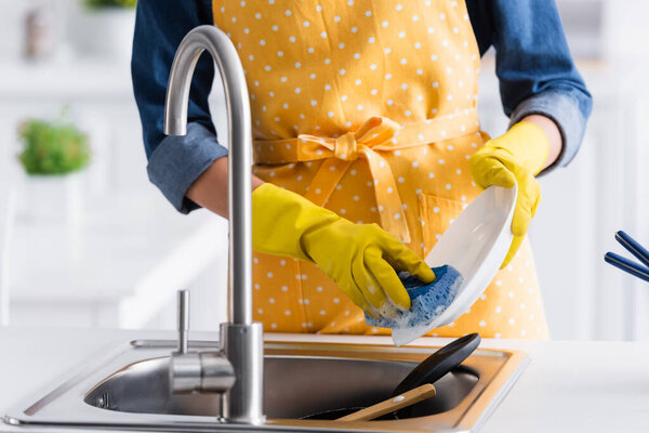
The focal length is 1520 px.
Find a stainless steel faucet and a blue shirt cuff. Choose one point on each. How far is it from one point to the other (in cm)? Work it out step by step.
Stainless steel faucet: pixel (239, 213), depth ~ 165.2 cm
Blue shirt cuff: pixel (183, 163), depth ~ 217.4 cm
Offset across the image ~ 13.1 cm
Depth offset = 217.4 - 165.2 = 52.2 cm
Distance = sqrt(offset across the image**2 + depth offset**2) = sqrt(13.1**2 + 52.2**2) = 53.8 cm
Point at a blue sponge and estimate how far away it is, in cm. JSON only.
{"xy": [423, 299], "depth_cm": 182.8}
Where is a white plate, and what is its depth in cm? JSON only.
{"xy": [471, 252], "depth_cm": 190.0}
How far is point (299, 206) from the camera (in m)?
1.998
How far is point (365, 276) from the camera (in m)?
1.877
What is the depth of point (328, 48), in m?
2.222
